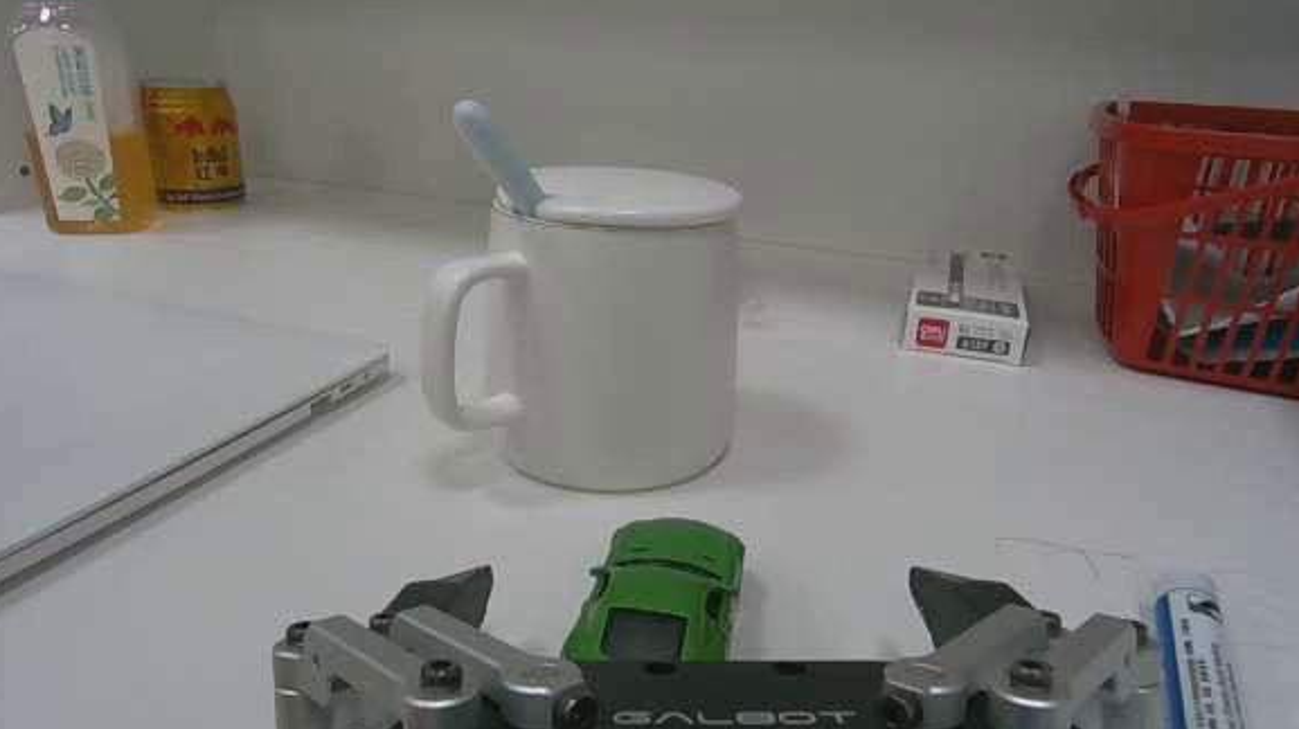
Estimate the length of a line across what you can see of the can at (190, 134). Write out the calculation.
Actual span ≈ 8.2 cm
Endpoints: (186, 87), (198, 203)
Apparent span = √((198 − 186)² + (203 − 87)²) = 117 px
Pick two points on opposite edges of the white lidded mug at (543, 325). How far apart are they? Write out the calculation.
Actual span ≈ 10.4 cm
Endpoints: (423, 321), (734, 333)
Apparent span = √((734 − 423)² + (333 − 321)²) = 311 px
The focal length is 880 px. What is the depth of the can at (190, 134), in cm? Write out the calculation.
Distance = focal length × actual span ÷ apparent span = 880 × 8.2 ÷ 117 = 61.7 cm
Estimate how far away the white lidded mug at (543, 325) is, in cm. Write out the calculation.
Distance = focal length × actual span ÷ apparent span = 880 × 10.4 ÷ 311 = 29.4 cm
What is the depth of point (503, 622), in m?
0.23
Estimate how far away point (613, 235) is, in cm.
26.4
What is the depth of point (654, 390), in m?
0.29
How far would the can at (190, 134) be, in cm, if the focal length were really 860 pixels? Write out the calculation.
Distance = focal length × actual span ÷ apparent span = 860 × 8.2 ÷ 117 = 60.3 cm
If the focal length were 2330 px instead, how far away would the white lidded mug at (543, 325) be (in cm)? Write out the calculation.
Distance = focal length × actual span ÷ apparent span = 2330 × 10.4 ÷ 311 = 77.9 cm
